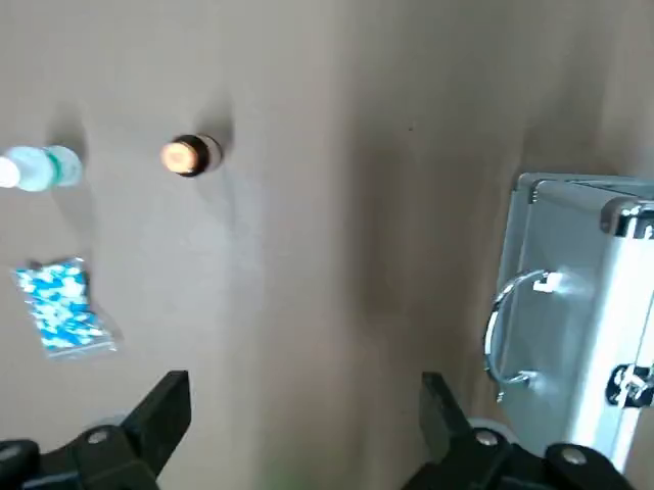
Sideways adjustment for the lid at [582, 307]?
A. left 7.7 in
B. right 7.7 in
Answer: B. right 7.7 in
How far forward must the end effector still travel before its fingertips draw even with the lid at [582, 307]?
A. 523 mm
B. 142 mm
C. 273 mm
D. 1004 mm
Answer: B. 142 mm
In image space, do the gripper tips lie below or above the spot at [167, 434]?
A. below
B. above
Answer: B. above
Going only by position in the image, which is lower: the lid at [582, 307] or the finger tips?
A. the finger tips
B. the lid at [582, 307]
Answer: A. the finger tips
